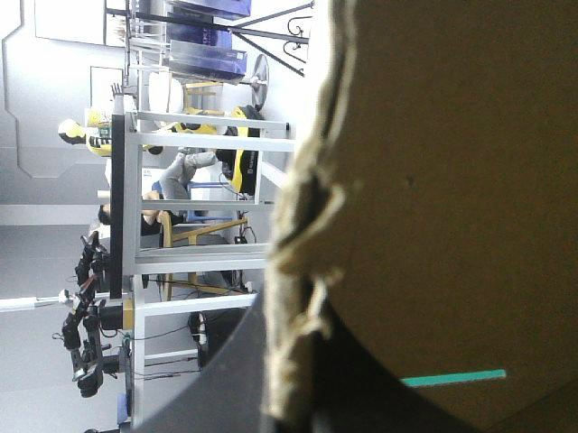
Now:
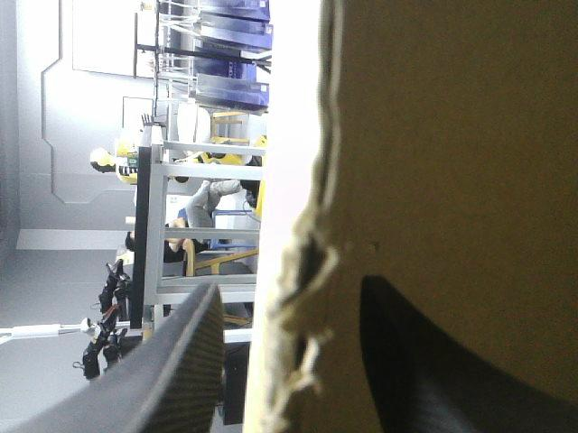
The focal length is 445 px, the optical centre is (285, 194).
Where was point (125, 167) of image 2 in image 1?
[97, 138]
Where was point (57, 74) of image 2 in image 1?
[19, 42]
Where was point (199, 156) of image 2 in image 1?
[172, 127]
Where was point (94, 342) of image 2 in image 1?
[73, 313]
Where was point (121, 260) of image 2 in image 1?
[96, 232]
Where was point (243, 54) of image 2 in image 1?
[216, 21]
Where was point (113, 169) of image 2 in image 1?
[83, 140]
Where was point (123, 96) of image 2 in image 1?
[90, 66]
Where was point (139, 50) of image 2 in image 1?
[109, 15]
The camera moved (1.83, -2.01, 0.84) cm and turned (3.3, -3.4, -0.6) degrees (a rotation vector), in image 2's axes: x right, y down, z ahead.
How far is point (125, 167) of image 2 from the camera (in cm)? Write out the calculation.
Same point in image 1: (97, 138)
Lens distortion: small
With the camera's turn undone = (97, 138) rotated by (-3.3, 3.4, 0.6) degrees = (129, 163)
Disparity in x = 129 - 125 = 4 px, too small to triangulate
Depth by eye: about 255.1 cm
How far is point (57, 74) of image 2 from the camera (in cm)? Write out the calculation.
Same point in image 1: (19, 42)
Lens distortion: small
With the camera's turn undone = (19, 42) rotated by (-3.3, 3.4, 0.6) degrees = (59, 72)
Disparity in x = 59 - 57 = 2 px, too small to triangulate
Depth by eye: about 400.9 cm
